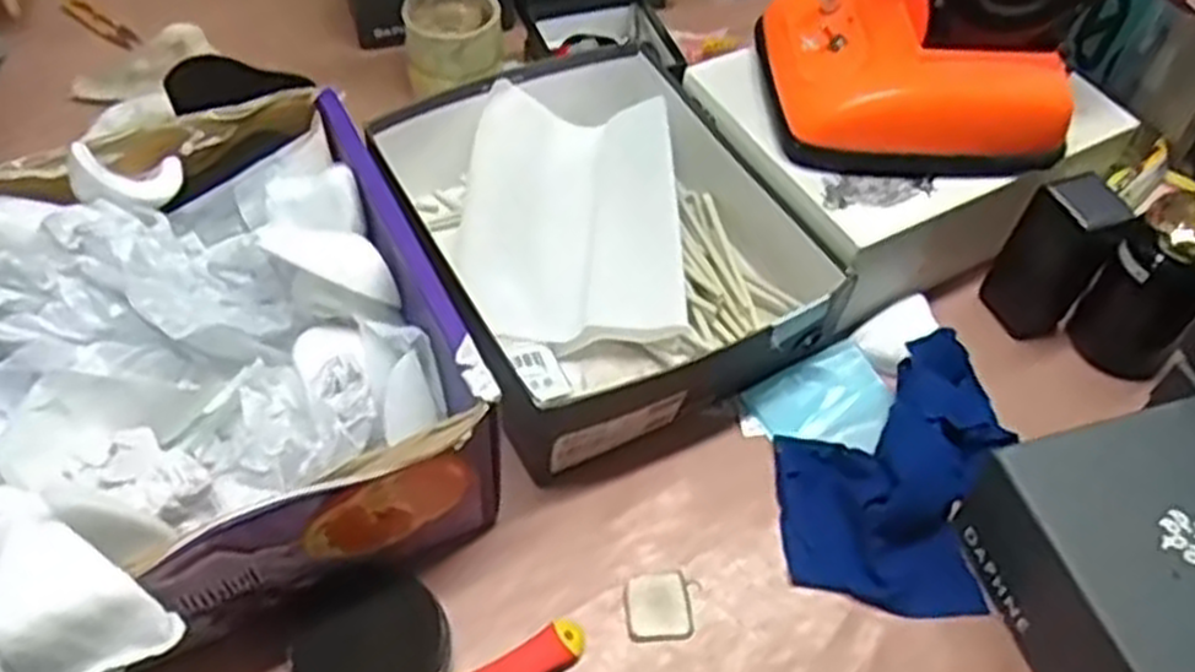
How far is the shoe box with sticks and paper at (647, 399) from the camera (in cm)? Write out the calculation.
Edges: (526, 63), (692, 407)
Actual span ≈ 30.0 cm
Span in the image = √((692 - 526)² + (407 - 63)²) = 382 px
Focal length ≈ 980 px
Depth = focal length · actual span / span in the image = 980 · 30.0 / 382 = 77.0 cm
